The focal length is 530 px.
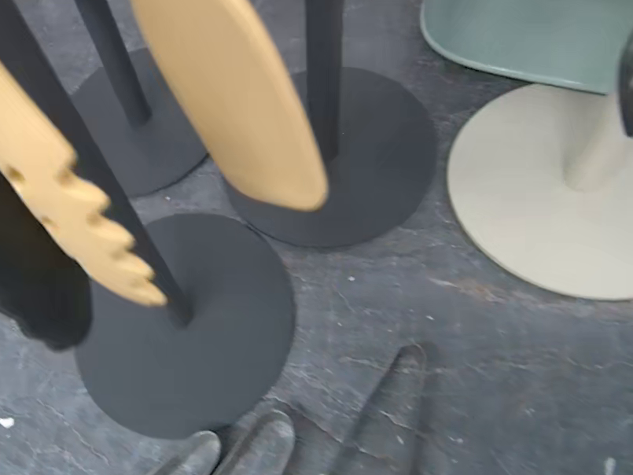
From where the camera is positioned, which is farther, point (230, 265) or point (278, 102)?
point (230, 265)

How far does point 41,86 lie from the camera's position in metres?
0.097

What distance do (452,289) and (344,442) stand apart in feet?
0.336

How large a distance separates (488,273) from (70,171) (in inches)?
10.62

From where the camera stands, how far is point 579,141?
14.33 inches

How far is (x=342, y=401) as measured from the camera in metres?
0.297

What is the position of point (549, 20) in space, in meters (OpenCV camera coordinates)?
(0.121, -0.111, 0.337)

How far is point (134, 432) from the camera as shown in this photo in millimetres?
288

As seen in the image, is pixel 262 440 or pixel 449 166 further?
pixel 449 166

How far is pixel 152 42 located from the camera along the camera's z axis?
12.7cm

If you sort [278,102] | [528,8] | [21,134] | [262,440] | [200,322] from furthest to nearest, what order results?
[528,8], [200,322], [262,440], [278,102], [21,134]

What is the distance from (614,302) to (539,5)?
0.504 ft

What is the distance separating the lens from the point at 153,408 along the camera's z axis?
29.1 cm

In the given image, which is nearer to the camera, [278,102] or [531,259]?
[278,102]

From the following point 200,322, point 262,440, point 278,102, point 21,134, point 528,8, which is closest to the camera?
point 21,134

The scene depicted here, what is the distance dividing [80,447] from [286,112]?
24.6 cm

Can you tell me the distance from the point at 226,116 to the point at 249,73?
0.059 feet

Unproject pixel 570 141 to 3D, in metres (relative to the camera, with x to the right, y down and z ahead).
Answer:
(0.143, -0.052, 0.364)

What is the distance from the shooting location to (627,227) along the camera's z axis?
337 millimetres

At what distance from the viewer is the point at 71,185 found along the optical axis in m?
0.106

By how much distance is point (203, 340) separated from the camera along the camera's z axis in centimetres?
31.0

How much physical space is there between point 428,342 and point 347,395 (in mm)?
52

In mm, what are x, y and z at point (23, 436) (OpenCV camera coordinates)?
(-178, 114, 286)
